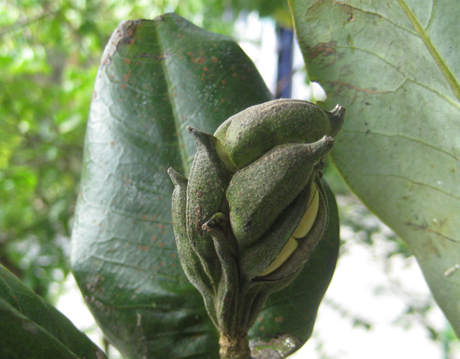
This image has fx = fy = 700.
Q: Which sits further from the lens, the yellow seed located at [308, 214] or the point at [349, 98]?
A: the point at [349, 98]
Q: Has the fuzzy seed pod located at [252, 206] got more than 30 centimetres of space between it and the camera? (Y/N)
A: N
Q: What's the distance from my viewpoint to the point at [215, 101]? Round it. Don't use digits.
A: twenty-one centimetres
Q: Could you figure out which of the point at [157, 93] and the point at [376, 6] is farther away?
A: the point at [157, 93]
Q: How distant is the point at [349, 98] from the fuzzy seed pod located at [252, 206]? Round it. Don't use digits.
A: seven centimetres
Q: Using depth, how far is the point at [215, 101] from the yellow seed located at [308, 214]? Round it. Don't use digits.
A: seven centimetres
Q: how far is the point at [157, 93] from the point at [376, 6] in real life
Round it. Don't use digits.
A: seven centimetres
